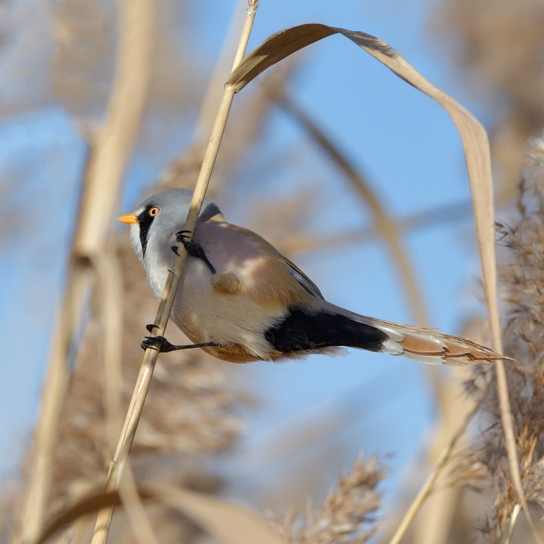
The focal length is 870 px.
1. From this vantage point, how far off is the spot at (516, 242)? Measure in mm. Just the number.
317
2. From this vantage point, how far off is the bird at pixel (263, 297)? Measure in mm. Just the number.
309
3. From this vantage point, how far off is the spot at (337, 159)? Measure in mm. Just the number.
356
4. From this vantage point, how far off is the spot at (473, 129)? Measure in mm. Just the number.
268
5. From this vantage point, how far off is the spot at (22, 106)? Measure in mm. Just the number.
391
